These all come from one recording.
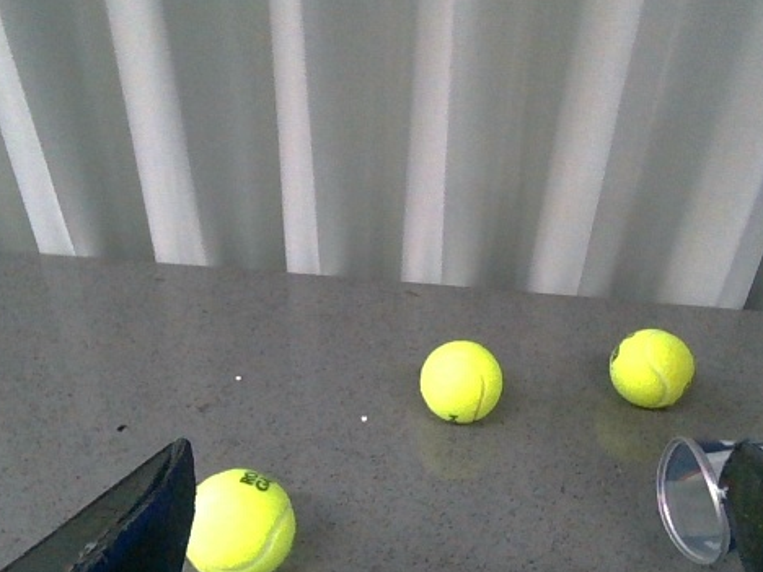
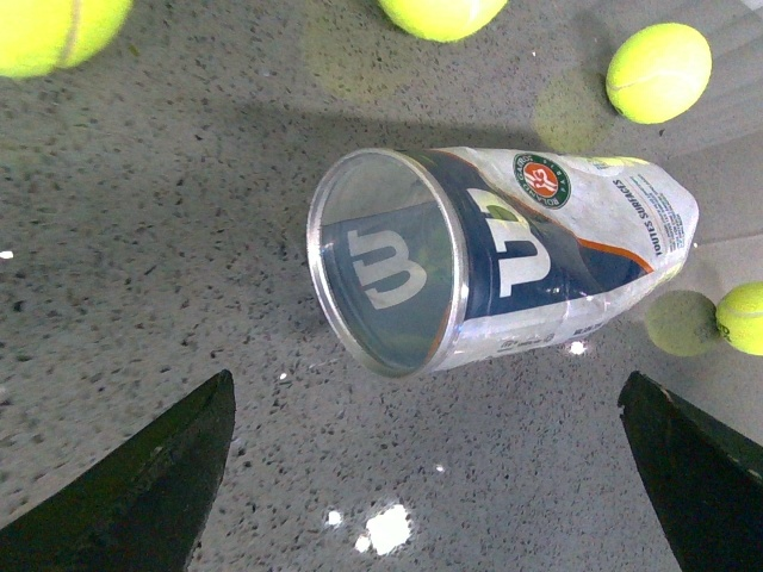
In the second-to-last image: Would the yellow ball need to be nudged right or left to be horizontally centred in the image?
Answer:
right
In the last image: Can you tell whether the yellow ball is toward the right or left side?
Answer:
right
